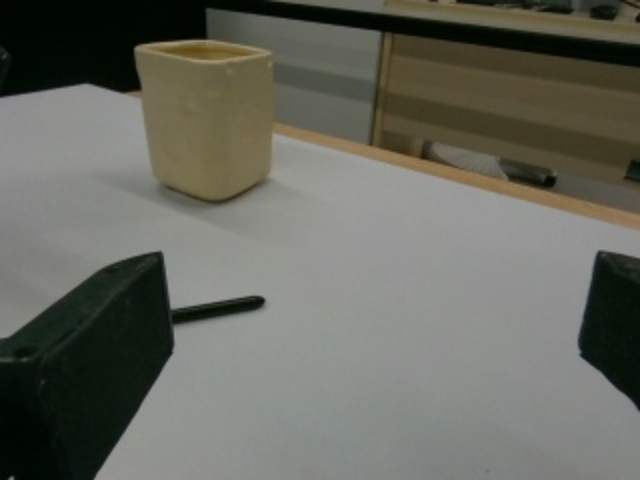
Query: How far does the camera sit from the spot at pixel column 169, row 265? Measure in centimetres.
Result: 27.8 centimetres
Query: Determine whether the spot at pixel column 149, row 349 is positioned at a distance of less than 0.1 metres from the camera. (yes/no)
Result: Yes
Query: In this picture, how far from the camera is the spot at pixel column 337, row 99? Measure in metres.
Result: 1.559 metres
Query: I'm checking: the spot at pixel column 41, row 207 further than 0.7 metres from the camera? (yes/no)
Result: No
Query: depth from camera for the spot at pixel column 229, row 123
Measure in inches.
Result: 12.5 inches
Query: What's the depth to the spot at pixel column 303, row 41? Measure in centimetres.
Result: 152.7 centimetres
